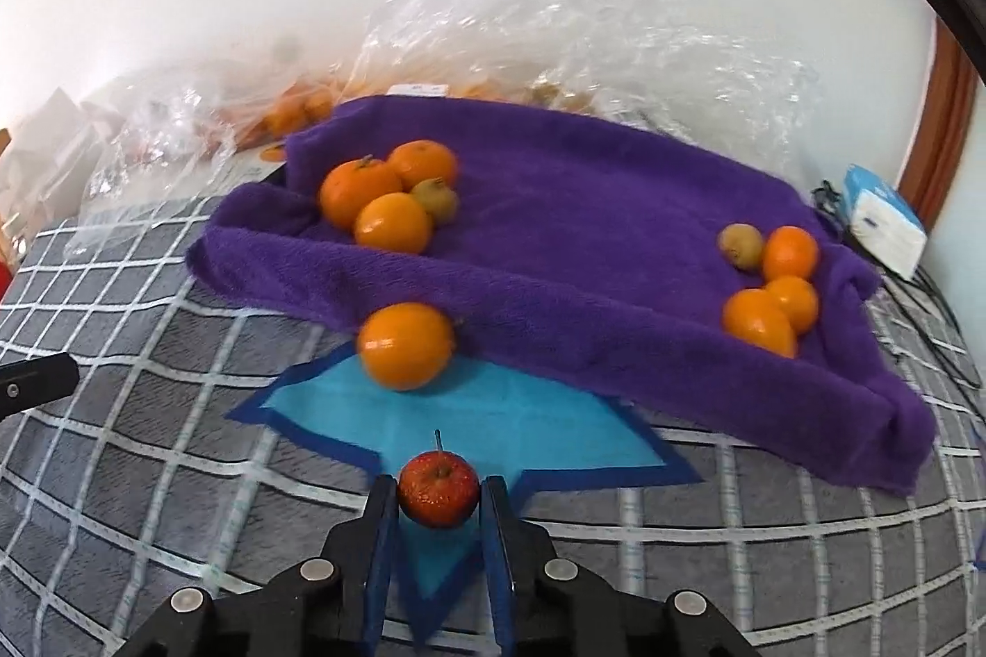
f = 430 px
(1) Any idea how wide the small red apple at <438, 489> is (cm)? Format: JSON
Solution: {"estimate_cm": 2.2}
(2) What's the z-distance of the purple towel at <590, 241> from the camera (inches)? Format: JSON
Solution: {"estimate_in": 8.0}
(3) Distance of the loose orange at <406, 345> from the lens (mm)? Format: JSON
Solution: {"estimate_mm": 142}
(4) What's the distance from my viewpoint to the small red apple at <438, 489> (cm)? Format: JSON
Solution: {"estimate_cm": 10.9}
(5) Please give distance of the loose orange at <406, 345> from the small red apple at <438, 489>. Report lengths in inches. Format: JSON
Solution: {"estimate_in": 2.1}
